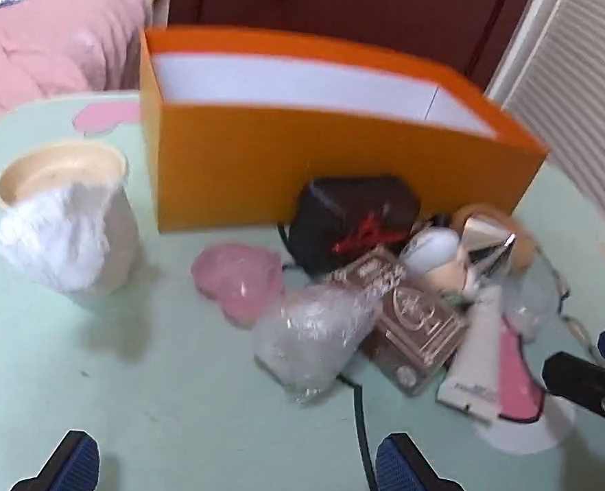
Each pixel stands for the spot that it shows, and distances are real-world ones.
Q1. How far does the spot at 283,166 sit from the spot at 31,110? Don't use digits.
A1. Eight inches

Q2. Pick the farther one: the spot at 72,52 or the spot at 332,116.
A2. The spot at 72,52

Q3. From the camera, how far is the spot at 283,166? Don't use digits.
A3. Seven inches

